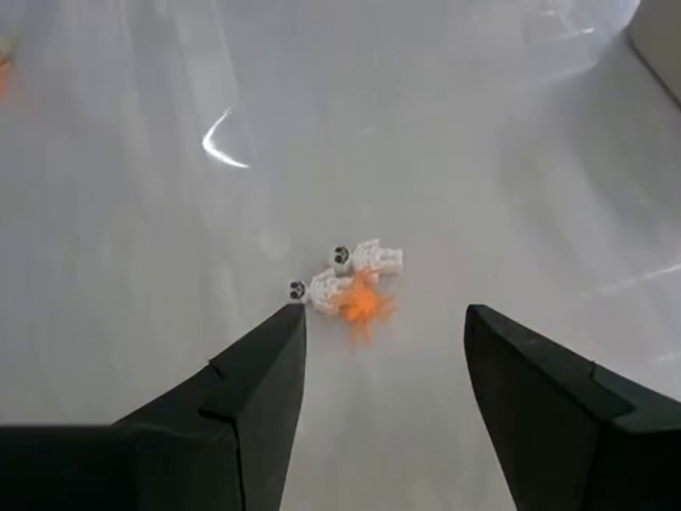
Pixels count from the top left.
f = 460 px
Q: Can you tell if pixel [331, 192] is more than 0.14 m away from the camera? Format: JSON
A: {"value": true}
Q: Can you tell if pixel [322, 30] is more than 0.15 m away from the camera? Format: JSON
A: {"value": true}
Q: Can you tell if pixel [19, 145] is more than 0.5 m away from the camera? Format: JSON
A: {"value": false}
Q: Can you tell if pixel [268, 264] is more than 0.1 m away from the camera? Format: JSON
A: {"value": true}
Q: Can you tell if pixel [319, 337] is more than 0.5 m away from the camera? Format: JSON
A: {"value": false}
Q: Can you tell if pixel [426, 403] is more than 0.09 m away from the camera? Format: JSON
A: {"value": true}
